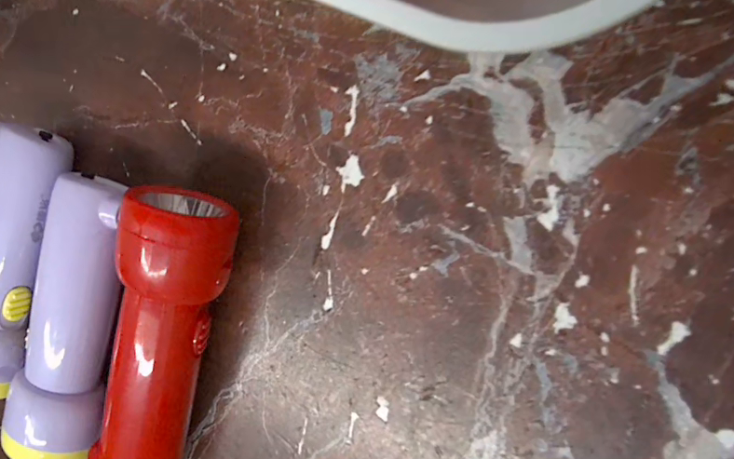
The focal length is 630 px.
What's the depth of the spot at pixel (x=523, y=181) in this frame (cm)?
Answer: It's roughly 21.7cm from the lens.
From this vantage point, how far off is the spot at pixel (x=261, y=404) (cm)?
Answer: The spot at pixel (x=261, y=404) sits about 25.3cm away.
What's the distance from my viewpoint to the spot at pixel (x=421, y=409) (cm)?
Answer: Its depth is about 23.2cm.
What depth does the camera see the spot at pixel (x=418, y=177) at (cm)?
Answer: 22.8cm or so.
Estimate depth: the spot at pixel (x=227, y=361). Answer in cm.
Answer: Depth: 25.8cm.
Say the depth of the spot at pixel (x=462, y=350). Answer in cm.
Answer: It's 22.6cm away.
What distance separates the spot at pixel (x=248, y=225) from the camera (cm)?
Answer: Approximately 25.1cm.
